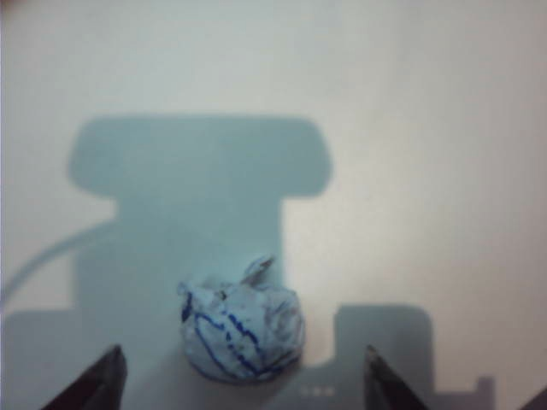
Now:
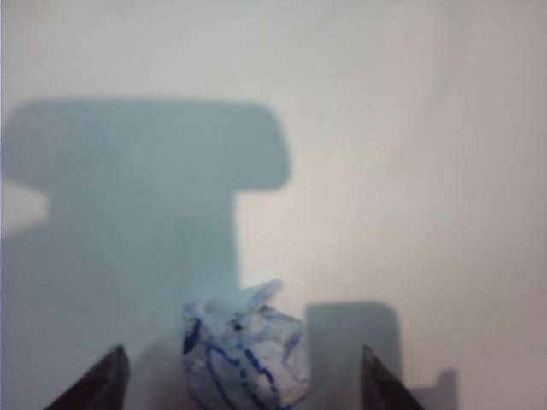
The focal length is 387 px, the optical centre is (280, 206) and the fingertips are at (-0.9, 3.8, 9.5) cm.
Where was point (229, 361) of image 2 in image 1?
[215, 326]
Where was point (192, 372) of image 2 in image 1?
[187, 340]
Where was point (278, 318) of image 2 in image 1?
[269, 289]
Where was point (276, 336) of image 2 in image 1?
[263, 303]
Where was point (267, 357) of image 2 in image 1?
[249, 320]
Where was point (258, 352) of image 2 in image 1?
[241, 316]
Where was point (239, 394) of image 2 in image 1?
[227, 355]
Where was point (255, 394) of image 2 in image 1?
[241, 354]
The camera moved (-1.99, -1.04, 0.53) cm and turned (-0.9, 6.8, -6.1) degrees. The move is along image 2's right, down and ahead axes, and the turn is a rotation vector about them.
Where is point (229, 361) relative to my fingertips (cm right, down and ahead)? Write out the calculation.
Match in image 1: (215, 326)
Lens distortion: small
Corrected for the turn = (215, 326) rotated by (0.9, -6.8, 6.1) degrees = (155, 313)
Shift in x = 155 - 229 = -74 px
Pixels from centre = 155 - 280 = -125 px
Depth = (focal length * move right - pixels from centre * move ahead) / shift = (387 * (-1.99) - (-125) * 0.53) / (-74) = (-770.13 - (-66.25)) / (-74) = -703.88 / (-74) = 9.5 cm
Right of the camera = (x - centre x) * depth / focal length = (229 - 280) * 9.5 / 387 = -1.3 cm
Down from the camera = (y - centre y) * depth / focal length = (361 - 206) * 9.5 / 387 = 3.8 cm
From the fingertips = (right, down, depth) - fingertips = (-1.3, 3.8, 9.5) - (-0.9, 3.8, 9.5) = (-0.4, 0.0, 0.0) cm
If I closed now, would that point be between the fingertips? yes
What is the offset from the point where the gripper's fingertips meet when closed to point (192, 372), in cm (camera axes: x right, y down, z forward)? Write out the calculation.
Match in image 1: (187, 340)
Lens distortion: small
Corrected for the turn = (187, 340) rotated by (0.9, -6.8, 6.1) degrees = (123, 325)
Shift in x = 123 - 192 = -69 px
Pixels from centre = 123 - 280 = -157 px
Depth = (focal length * move right - pixels from centre * move ahead) / shift = (387 * (-1.99) - (-157) * 0.53) / (-69) = (-770.13 - (-83.21)) / (-69) = -686.92 / (-69) = 10.0 cm
Right of the camera = (x - centre x) * depth / focal length = (192 - 280) * 10.0 / 387 = -2.3 cm
Down from the camera = (y - centre y) * depth / focal length = (372 - 206) * 10.0 / 387 = 4.3 cm
From the fingertips = (right, down, depth) - fingertips = (-2.3, 4.3, 10.0) - (-0.9, 3.8, 9.5) = (-1.4, 0.5, 0.5) cm
If I closed now, would that point be between the fingertips? yes
